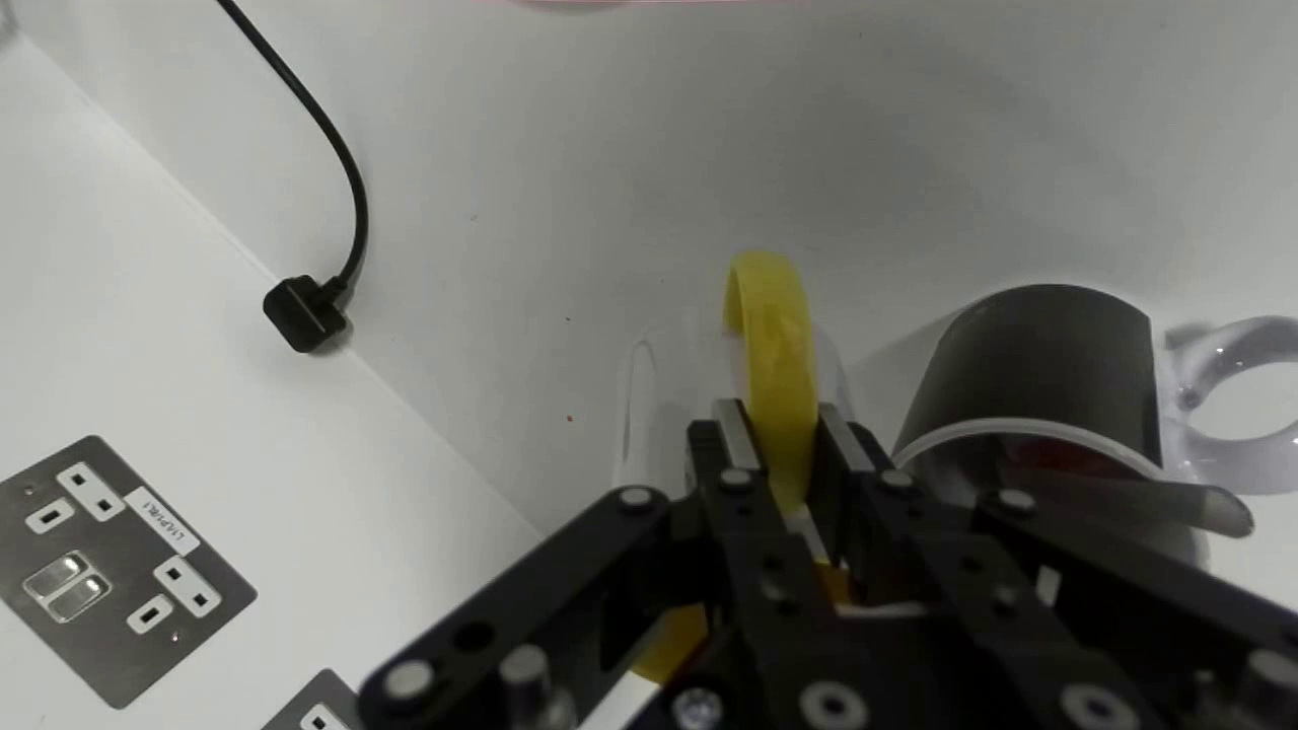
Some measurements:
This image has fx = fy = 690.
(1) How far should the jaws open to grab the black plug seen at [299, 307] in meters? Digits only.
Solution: 0.058
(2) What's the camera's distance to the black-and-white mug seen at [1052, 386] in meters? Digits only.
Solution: 0.214
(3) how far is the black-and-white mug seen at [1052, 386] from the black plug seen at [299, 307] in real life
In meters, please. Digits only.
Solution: 0.455
